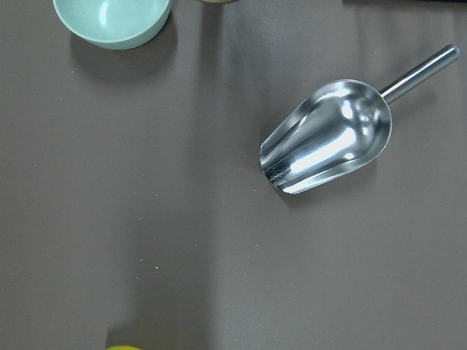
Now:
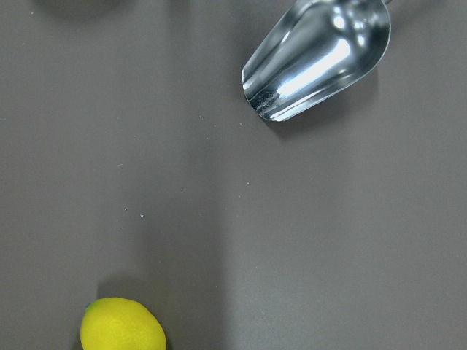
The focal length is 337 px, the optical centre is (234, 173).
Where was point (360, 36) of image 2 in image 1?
[364, 127]
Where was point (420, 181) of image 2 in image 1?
[410, 256]
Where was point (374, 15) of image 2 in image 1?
[377, 111]
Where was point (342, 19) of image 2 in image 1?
[351, 111]
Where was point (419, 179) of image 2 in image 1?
[409, 253]
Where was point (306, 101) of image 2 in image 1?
[315, 179]
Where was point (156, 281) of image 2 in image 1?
[164, 331]
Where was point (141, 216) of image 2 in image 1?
[156, 267]
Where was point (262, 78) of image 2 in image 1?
[278, 153]
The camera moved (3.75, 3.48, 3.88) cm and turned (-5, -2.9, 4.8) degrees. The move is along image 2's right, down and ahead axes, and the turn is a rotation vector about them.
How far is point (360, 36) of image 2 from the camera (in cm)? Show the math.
In image 1: (364, 127)
Lens distortion: small
Without the rotation = (364, 127) rotated by (5, 2.9, -4.8) degrees = (381, 83)
Parallax in y = 83 - 36 = 47 px
Pixels from centre = 83 - 173 = -90 px
Depth = (focal length * move down - pixels from centre * move ahead) / parallax = (337 * 3.48 - (-90) * 3.88) / 47 = (1172.76 - (-349.2)) / 47 = 1521.96 / 47 = 32.4 cm
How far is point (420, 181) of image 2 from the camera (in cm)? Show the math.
In image 1: (410, 256)
Lens distortion: small
Without the rotation = (410, 256) rotated by (5, 2.9, -4.8) degrees = (435, 212)
Parallax in y = 212 - 181 = 31 px
Pixels from centre = 212 - 173 = 39 px
Depth = (focal length * move down - pixels from centre * move ahead) / parallax = (337 * 3.48 - 39 * 3.88) / 31 = (1172.76 - 151.32) / 31 = 1021.44 / 31 = 32.9 cm
